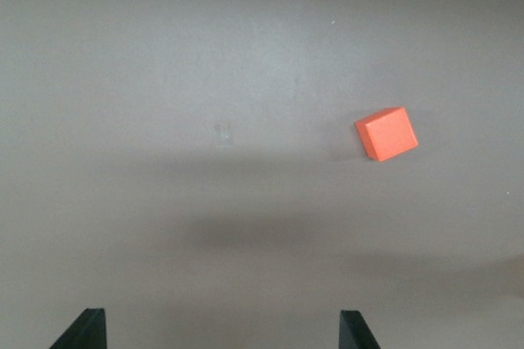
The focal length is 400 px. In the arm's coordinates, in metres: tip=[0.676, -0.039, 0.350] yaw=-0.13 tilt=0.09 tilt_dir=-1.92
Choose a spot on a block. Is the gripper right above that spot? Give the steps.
Block: pixel (385, 131)
Spot straight below the gripper: (246, 169)
Error right in the image: about 0.163 m
Error up in the image: about 0.051 m
Image right, in the arm's axes = (cos(yaw), sin(yaw)) = (cos(-0.13), sin(-0.13)) = (0.992, -0.130)
Image up, in the arm's axes = (-sin(yaw), cos(yaw)) = (0.130, 0.992)
Move = error right * image right + error up * image up = 0.163 * (0.992, -0.130) + 0.051 * (0.130, 0.992) = (0.168, 0.029) m
New position = tip + move = (0.676, -0.039) + (0.168, 0.029) = (0.844, -0.010) m
Distance to move = sqrt(0.168^2 + 0.029^2) = 0.170 m
Lined up (within 0.02 m)? 0.170 >= 0.02, so no
